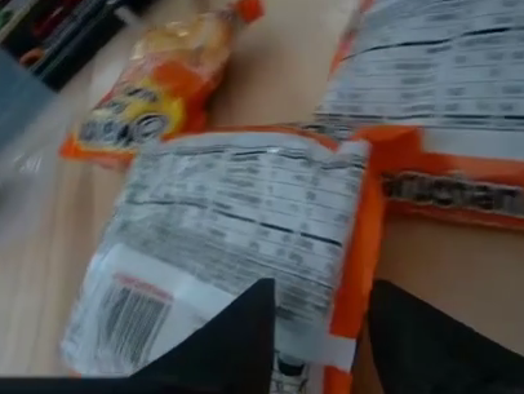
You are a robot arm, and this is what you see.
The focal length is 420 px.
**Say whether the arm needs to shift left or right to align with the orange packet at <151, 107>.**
left

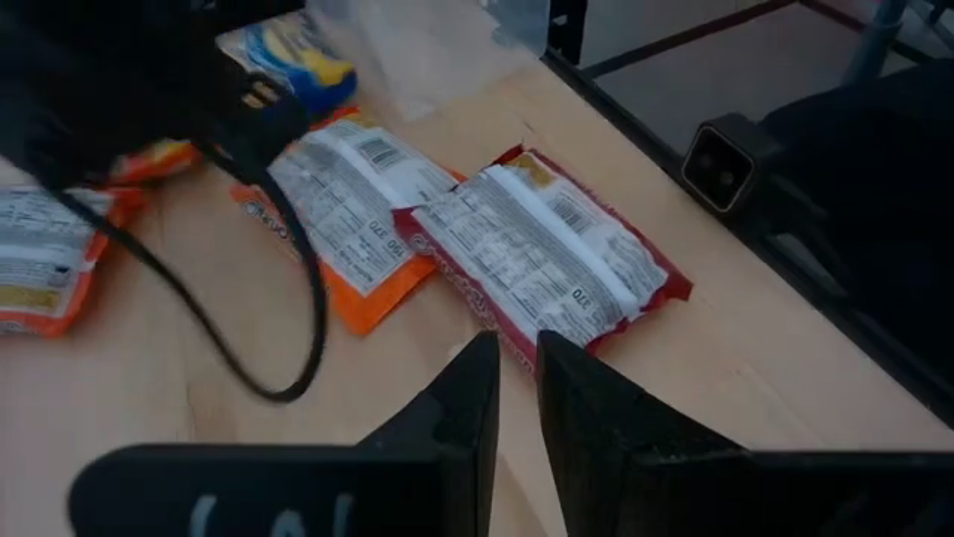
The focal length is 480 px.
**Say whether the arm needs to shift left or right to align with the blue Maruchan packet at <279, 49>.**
left

